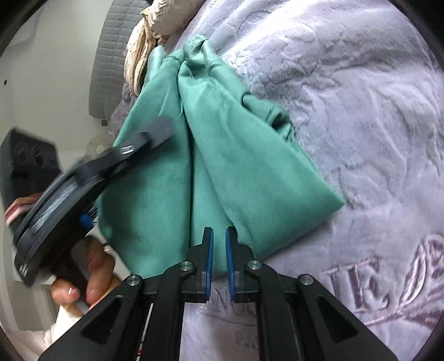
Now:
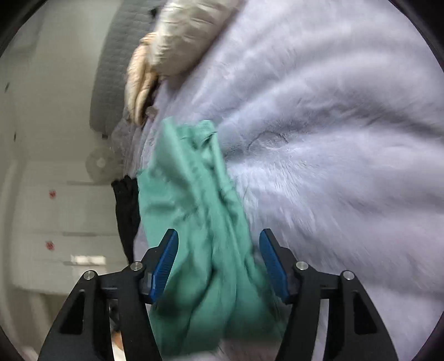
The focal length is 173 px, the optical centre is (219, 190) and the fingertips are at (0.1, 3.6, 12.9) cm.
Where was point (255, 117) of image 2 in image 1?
[242, 8]
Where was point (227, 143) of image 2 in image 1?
[220, 39]
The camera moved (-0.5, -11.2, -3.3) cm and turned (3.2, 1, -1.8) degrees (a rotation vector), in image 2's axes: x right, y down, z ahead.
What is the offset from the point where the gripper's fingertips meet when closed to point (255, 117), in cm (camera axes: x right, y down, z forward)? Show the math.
Match in image 1: (242, 8)
Lens distortion: too large to triangulate
Depth by eye ≈ 14.7 cm
Right of the camera ≈ 3.3 cm
Down from the camera ≈ -6.7 cm
From the fingertips = (right, down, depth) - fingertips = (3.3, -6.7, 14.7) - (0.1, 3.6, 12.9) = (3.2, -10.3, 1.8) cm
Between the fingers? no
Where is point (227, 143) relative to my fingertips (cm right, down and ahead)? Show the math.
Match in image 1: (220, 39)
Lens distortion: too large to triangulate
Depth by eye ≈ 18.0 cm
Right of the camera = (x - centre x) * depth / focal length = (227 - 219) * 18.0 / 173 = 0.8 cm
Down from the camera = (y - centre y) * depth / focal length = (143 - 190) * 18.0 / 173 = -4.9 cm
From the fingertips = (right, down, depth) - fingertips = (0.8, -4.9, 18.0) - (0.1, 3.6, 12.9) = (0.7, -8.5, 5.1) cm
Between the fingers? no
